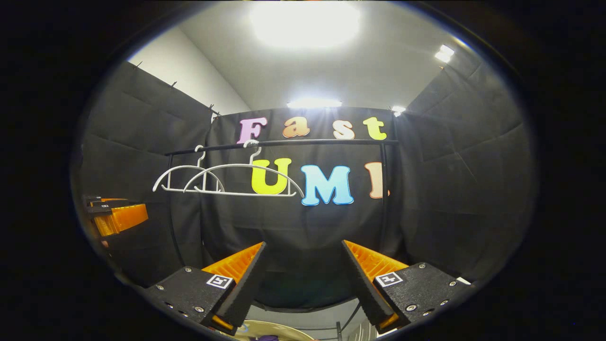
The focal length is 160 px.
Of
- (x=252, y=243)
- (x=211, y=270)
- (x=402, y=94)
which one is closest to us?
(x=211, y=270)

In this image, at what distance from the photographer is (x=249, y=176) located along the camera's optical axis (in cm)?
108.5

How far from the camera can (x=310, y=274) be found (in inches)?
31.68

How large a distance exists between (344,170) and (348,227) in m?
0.450

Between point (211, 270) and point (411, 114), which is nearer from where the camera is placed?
point (211, 270)

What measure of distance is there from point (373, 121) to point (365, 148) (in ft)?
1.238

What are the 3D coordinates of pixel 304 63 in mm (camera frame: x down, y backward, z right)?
(-1862, -1688, 12)

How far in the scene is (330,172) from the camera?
1062mm

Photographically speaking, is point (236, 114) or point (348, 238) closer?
point (348, 238)

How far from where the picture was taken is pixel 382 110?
129.0cm

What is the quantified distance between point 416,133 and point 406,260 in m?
1.055

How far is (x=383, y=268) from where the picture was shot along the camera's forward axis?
0.081 meters

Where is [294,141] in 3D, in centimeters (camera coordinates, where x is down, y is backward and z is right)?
(-11.3, -45.7, -2.9)

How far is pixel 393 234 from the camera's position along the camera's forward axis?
914 mm

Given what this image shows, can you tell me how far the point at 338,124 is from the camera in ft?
4.094

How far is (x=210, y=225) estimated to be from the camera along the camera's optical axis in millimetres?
939

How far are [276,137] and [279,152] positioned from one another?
180mm

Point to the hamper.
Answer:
[272,326]
